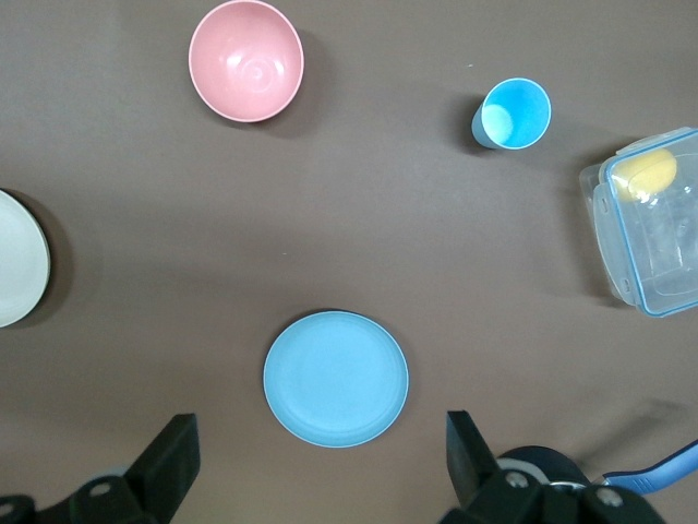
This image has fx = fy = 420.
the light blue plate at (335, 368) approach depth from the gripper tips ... 42 centimetres
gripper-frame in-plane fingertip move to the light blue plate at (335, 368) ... 1 centimetre to the left / 14 centimetres down
